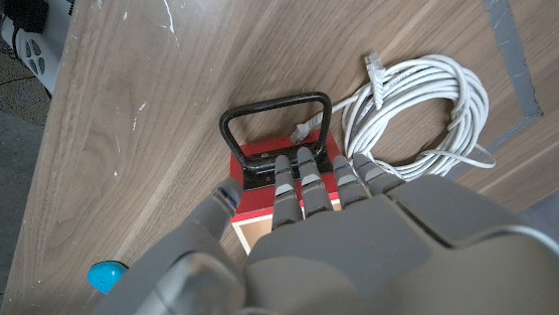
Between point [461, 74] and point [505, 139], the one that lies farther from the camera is point [505, 139].
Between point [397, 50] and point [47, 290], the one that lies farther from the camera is point [47, 290].
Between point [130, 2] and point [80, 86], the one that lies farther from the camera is point [80, 86].
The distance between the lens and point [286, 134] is 25.3 centimeters.
